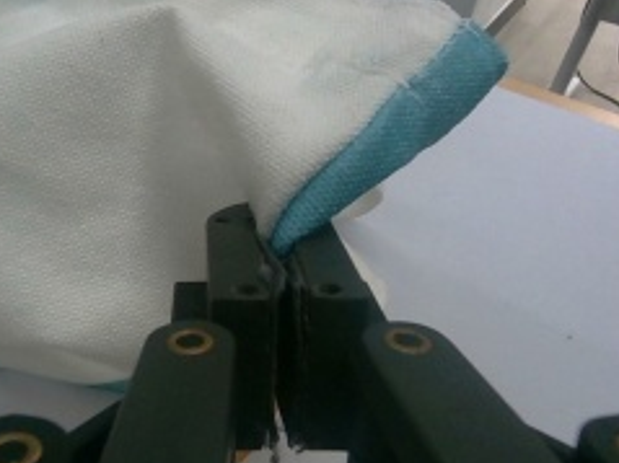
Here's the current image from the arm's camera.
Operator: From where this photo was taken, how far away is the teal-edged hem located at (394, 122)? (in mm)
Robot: approximately 95 mm
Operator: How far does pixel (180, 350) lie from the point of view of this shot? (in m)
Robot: approximately 0.069 m
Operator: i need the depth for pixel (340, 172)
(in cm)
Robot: approximately 9.5 cm
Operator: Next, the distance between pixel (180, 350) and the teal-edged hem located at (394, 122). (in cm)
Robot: approximately 5.1 cm
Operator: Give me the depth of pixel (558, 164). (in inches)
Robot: approximately 14.6 in
